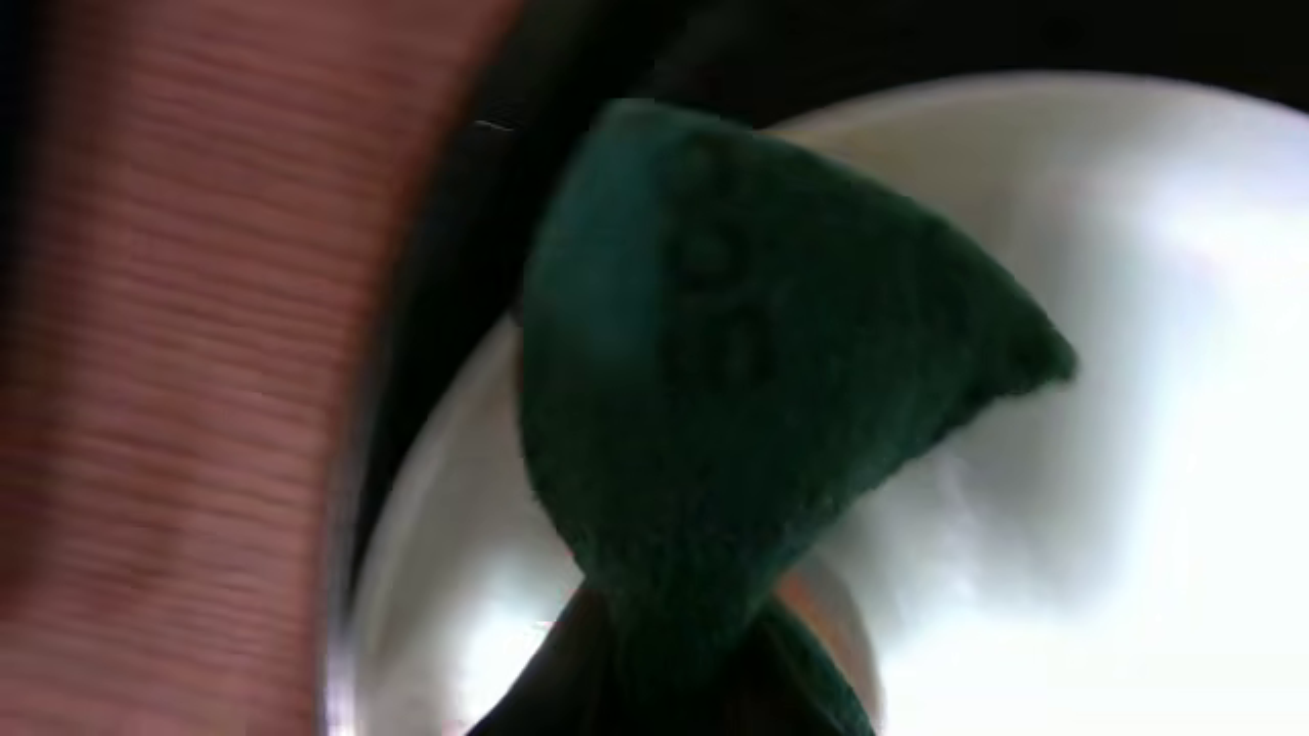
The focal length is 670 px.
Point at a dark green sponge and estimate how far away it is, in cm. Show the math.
Location: (774, 328)
Edges: (547, 508), (893, 193)
Size in pixels = sqrt((893 - 547)**2 + (508 - 193)**2) = 468 px
Real size ~ 5.6 cm
Depth = focal length * real size / size in pixels = 670 * 5.6 / 468 = 8.0 cm
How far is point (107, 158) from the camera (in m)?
0.100
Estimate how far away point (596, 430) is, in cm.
7.3
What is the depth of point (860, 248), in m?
0.077
